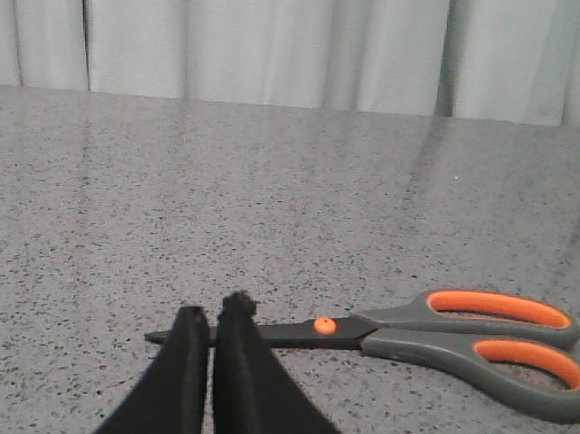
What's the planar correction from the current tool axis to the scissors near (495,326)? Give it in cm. 13.4 cm right and 8.4 cm down
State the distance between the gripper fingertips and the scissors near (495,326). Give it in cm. 20.3 cm
